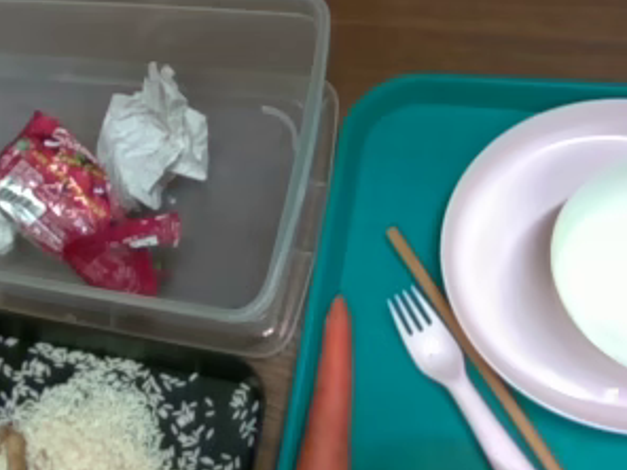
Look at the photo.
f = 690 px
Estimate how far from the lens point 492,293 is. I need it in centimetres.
41.2 cm
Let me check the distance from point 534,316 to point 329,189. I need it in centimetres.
13.5 cm
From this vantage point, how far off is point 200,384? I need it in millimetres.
408 mm
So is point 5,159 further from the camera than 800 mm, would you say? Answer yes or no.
No
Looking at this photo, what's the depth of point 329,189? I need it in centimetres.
43.0 cm
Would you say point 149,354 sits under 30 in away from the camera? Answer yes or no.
Yes
